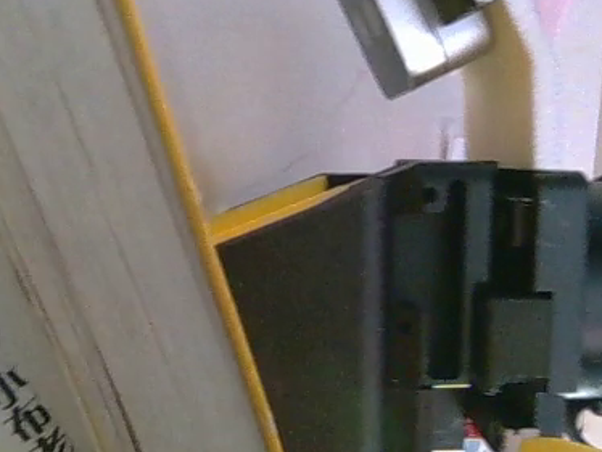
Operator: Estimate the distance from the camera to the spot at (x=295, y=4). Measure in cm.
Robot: 23.2
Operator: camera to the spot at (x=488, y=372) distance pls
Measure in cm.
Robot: 11.8
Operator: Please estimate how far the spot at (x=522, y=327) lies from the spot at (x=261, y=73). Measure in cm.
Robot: 13.8
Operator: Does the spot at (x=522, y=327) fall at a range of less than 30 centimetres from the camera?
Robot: Yes
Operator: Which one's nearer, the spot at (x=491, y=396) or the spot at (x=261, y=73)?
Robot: spot at (x=491, y=396)
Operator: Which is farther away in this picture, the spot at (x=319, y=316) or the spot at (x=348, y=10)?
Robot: spot at (x=348, y=10)
